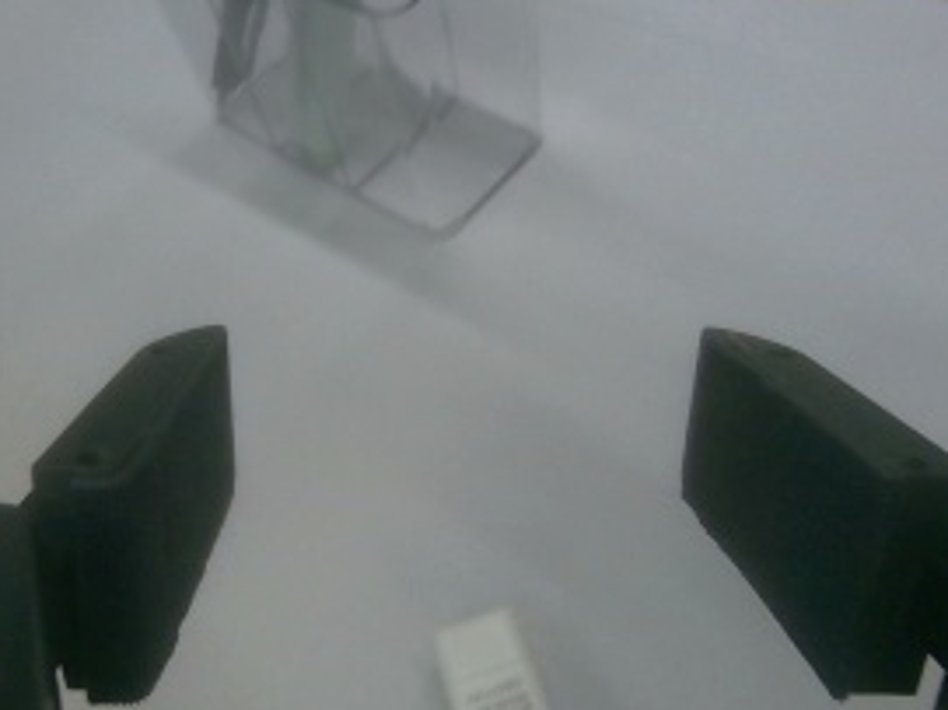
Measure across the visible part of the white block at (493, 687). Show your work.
True size ≈ 1.9 cm
Edge pixels: (450, 702), (536, 674)
Apparent size = √((536 − 450)² + (702 − 674)²) = 90 px
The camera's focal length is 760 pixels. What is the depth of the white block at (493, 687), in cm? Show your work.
Distance from the camera = focal length × true size ÷ apparent size = 760 × 1.9 ÷ 90 = 16.0 cm
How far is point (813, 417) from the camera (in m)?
0.08
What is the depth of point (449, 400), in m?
0.22
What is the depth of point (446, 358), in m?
0.23
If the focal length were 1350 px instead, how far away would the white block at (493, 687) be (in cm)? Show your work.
Distance from the camera = focal length × true size ÷ apparent size = 1350 × 1.9 ÷ 90 = 28.5 cm
